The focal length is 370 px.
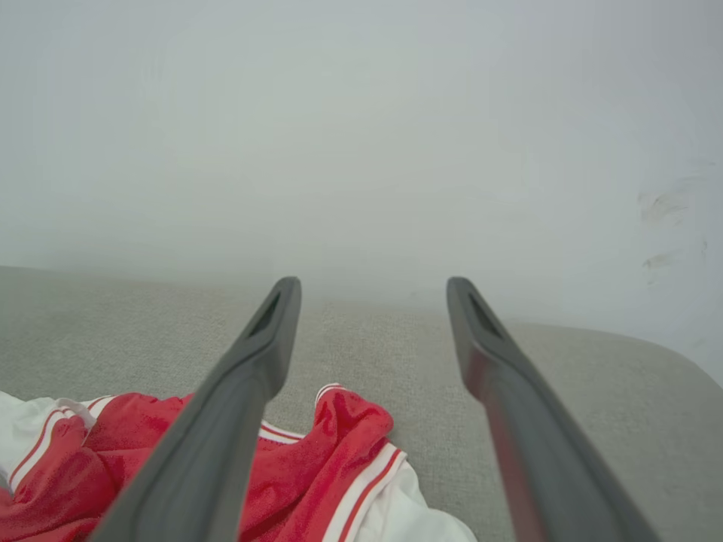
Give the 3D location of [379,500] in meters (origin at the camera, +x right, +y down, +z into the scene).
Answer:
(0.011, 0.141, 0.223)

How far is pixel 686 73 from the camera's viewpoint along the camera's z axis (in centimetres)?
41.4

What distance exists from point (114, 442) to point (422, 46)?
1.675 feet

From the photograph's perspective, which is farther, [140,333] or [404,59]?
[404,59]

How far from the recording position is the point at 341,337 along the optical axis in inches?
15.20

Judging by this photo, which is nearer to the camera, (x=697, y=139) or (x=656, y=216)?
(x=697, y=139)

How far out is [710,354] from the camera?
0.573 meters

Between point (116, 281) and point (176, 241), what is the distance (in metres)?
0.183

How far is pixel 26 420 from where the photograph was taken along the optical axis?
0.249 metres

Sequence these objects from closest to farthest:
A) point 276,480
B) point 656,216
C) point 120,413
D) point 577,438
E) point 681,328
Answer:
1. point 577,438
2. point 276,480
3. point 120,413
4. point 656,216
5. point 681,328

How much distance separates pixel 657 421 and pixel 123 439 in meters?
0.415

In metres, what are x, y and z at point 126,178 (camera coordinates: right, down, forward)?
(-0.403, -0.160, 0.628)

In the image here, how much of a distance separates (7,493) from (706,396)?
1.817 feet

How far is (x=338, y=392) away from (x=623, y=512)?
0.767 feet

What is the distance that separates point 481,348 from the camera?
8.3 centimetres

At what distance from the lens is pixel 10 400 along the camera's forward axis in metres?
0.275

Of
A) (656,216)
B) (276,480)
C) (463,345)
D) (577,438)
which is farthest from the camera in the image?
(656,216)

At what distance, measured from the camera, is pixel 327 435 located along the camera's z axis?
0.251 m

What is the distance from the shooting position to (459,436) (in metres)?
0.282

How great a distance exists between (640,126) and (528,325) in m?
0.295

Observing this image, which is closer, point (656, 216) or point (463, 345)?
point (463, 345)

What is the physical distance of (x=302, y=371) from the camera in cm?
33.7

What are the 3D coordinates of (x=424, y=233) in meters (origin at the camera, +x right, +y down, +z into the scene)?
(0.098, -0.058, 0.571)
